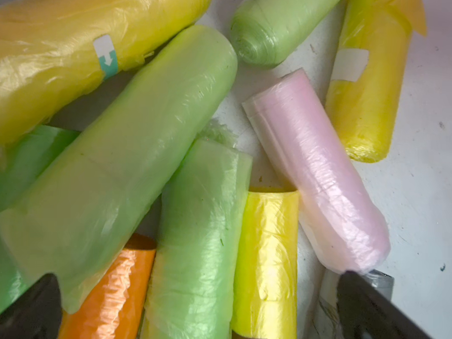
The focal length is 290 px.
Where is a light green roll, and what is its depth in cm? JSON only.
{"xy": [184, 333], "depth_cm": 15.3}
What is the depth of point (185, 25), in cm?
18.7
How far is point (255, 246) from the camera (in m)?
0.18
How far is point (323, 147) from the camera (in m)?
0.19
